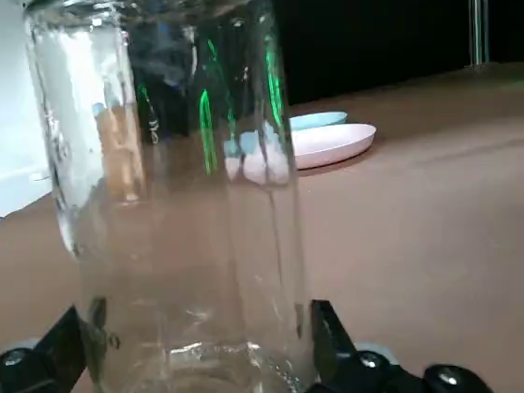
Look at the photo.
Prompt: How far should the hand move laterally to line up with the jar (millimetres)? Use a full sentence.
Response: The lateral move that lines the hand up with the jar is 10 mm left.

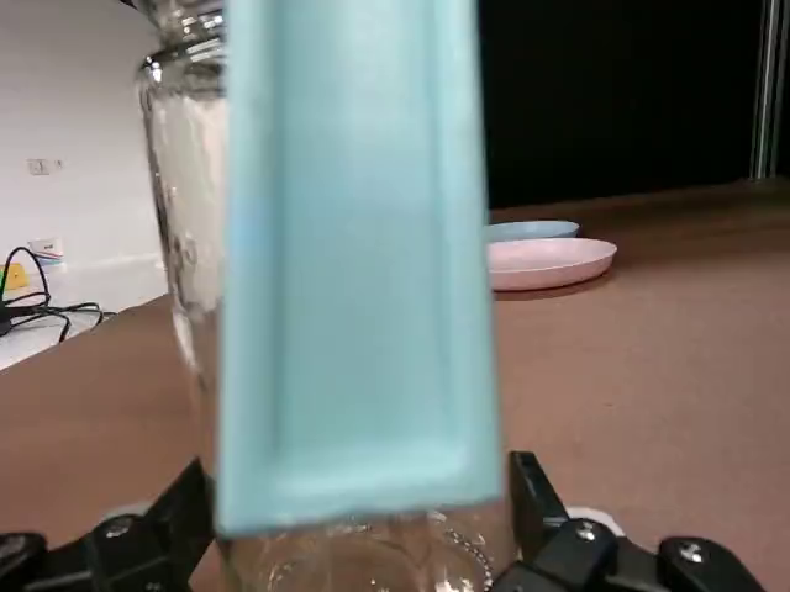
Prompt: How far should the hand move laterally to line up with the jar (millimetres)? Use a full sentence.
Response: The lateral move that lines the hand up with the jar is 19 mm right.

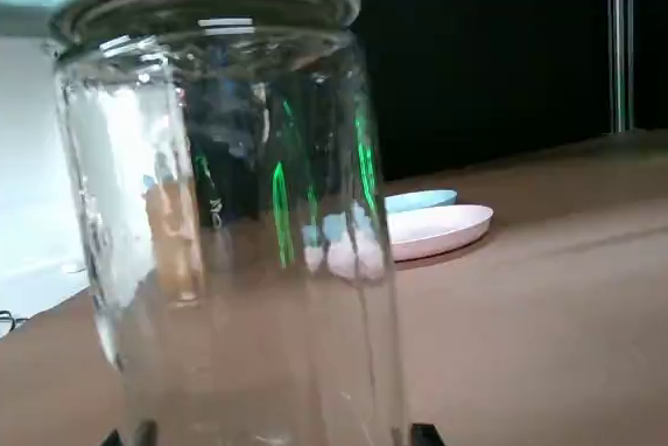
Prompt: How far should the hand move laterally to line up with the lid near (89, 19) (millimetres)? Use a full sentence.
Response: The lateral move that lines the hand up with the lid is 24 mm left.

